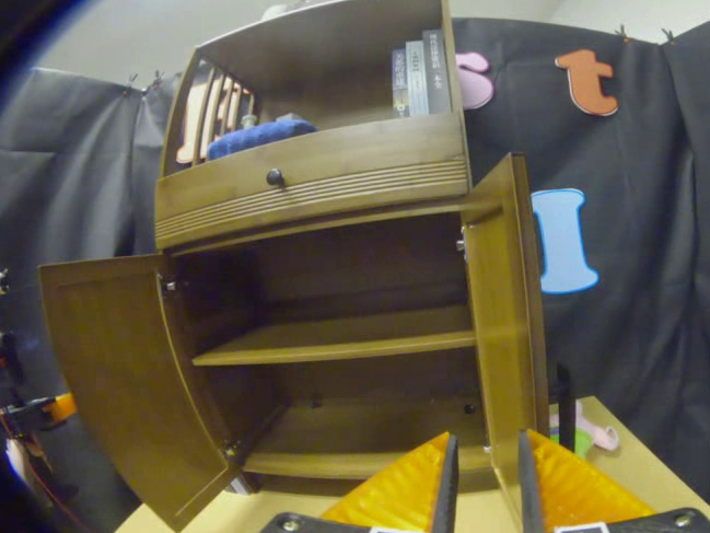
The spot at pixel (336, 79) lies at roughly 0.882 m from the camera.
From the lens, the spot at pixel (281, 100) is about 0.933 m away.
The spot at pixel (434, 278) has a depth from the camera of 0.768 m.
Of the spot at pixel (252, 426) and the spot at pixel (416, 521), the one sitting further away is the spot at pixel (252, 426).
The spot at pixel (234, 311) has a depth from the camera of 0.769 m.
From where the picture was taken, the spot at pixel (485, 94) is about 0.807 m away.
